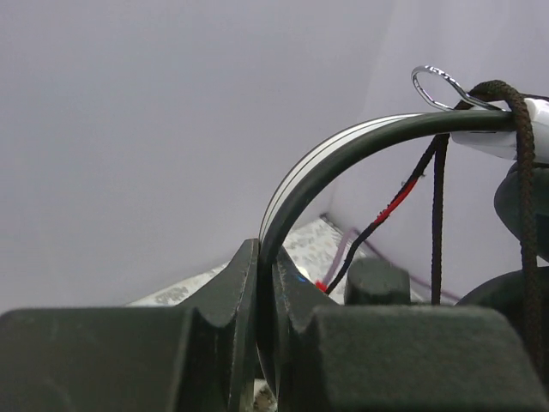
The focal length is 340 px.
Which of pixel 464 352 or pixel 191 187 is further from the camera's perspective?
pixel 191 187

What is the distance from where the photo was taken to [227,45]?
612 mm

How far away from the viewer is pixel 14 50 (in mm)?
433

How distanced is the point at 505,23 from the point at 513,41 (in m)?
0.039

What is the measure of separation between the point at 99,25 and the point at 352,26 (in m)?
0.549

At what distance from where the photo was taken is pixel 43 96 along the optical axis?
18.90 inches

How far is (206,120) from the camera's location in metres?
0.673

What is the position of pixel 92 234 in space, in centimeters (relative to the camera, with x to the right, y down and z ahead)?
(-34.4, 5.0, 65.5)

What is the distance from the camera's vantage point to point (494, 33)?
2.209 feet

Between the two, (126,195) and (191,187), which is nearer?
(126,195)

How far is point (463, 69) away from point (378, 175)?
0.342 metres

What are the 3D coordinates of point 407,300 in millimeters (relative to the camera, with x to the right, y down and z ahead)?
(154, 101, 369)

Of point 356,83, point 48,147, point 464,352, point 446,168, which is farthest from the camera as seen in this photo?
point 356,83

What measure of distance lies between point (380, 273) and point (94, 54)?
1.639 feet

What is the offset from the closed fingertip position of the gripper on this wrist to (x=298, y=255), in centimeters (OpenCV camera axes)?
(9.4, 11.9, 84.9)

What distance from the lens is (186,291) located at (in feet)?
2.791

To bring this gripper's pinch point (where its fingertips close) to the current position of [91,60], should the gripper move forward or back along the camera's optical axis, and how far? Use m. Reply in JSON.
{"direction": "forward", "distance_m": 0.344}

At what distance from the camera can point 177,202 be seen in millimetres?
745

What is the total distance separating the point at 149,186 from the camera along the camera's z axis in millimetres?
676

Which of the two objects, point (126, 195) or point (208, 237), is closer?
point (126, 195)

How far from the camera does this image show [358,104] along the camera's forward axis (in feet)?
3.137

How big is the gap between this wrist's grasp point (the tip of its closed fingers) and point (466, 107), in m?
0.097

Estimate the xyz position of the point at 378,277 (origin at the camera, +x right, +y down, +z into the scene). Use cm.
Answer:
(12.3, 7.6, 37.3)

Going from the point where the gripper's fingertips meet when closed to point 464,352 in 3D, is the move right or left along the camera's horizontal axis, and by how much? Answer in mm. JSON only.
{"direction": "right", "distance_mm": 20}

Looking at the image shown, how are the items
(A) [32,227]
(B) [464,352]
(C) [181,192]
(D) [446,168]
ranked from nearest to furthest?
1. (B) [464,352]
2. (A) [32,227]
3. (C) [181,192]
4. (D) [446,168]

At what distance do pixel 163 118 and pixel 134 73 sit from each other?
9.4cm

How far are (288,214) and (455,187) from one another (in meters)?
0.836
